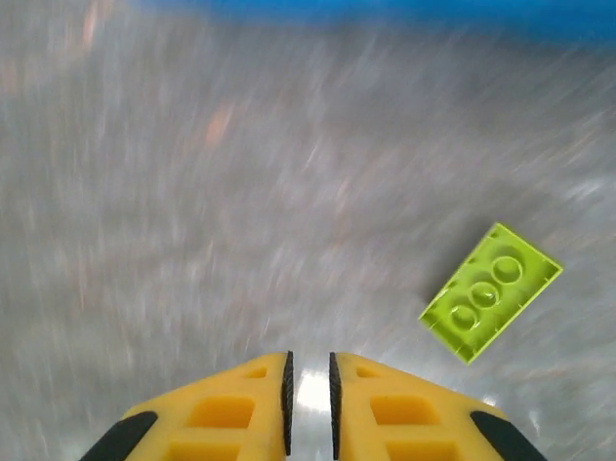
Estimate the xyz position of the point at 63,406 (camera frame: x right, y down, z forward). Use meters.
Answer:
(-0.178, 0.128, 0.278)

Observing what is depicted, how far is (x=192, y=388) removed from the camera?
7.2 centimetres

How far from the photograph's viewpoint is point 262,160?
22.5 cm

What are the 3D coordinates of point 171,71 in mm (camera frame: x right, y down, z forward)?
(-85, -99, 235)

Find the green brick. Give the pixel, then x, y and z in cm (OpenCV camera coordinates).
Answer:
(489, 291), at (8.8, 3.0, 18.4)

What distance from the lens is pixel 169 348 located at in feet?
0.826

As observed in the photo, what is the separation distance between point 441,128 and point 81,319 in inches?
10.48

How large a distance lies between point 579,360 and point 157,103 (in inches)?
11.00

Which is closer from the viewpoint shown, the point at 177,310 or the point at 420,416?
the point at 420,416

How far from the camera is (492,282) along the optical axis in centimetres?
18.5

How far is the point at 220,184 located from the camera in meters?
0.233

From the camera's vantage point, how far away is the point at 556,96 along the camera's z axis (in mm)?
185

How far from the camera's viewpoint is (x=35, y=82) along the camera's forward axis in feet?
0.857

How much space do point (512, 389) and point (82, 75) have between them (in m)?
0.324

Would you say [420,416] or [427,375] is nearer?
[420,416]

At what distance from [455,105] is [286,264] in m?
0.127

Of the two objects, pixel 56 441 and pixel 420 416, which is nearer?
pixel 420 416

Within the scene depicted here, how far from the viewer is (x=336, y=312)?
222 mm
